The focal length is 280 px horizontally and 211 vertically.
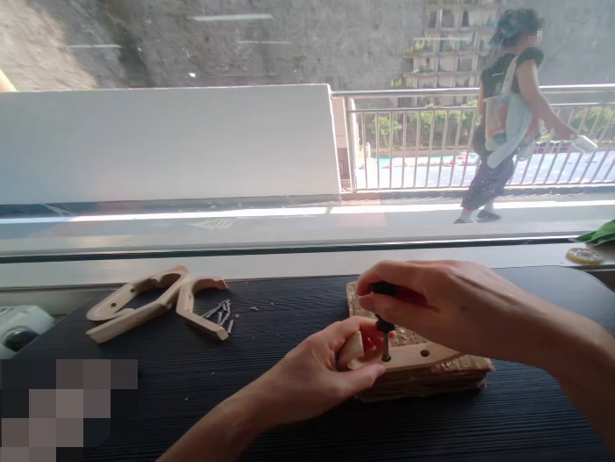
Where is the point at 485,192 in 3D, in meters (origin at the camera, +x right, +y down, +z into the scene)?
(1.240, -0.363, 1.775)

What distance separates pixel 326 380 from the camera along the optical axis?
195 mm

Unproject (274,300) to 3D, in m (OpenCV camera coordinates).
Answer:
(-0.046, 0.141, 0.428)

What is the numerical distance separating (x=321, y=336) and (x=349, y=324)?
0.092ft

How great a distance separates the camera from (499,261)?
43.1cm

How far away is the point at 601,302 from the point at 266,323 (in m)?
0.455

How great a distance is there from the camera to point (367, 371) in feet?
0.686

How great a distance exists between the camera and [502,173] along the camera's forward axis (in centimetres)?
163.3

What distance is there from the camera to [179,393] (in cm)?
29.6

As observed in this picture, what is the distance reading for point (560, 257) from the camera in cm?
41.9

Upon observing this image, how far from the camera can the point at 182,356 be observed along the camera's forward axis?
0.345 meters

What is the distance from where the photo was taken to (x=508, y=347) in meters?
0.118

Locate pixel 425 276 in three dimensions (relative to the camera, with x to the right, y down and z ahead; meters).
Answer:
(0.069, 0.035, 0.150)

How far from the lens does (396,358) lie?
0.235 m
